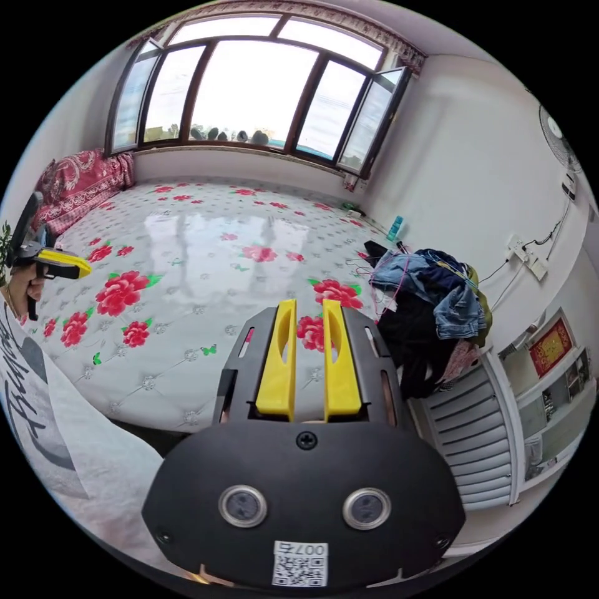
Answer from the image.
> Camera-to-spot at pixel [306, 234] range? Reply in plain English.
Depth: 78.8 cm.
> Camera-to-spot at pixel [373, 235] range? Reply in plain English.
Depth: 113.4 cm.
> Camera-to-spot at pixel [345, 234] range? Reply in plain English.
Depth: 94.7 cm.
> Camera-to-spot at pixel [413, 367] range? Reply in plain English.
Depth: 43.1 cm.
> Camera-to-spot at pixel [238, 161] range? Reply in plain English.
Depth: 113.4 cm.
